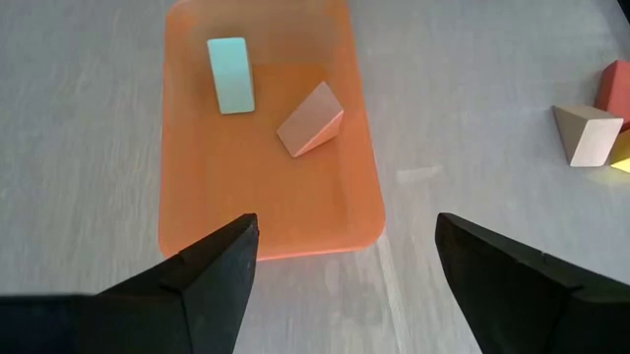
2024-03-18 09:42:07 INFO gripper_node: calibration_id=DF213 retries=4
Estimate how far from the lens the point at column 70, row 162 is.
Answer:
Measured from the camera, the point at column 70, row 162 is 25.4 centimetres away.
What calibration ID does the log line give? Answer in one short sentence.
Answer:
The calibration ID is DF213.
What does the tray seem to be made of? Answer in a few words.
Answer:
Smooth plastic
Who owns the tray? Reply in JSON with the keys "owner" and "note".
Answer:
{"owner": null, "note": "The photo can't show who owns the tray."}
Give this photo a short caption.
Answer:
Two blocks in an orange tray
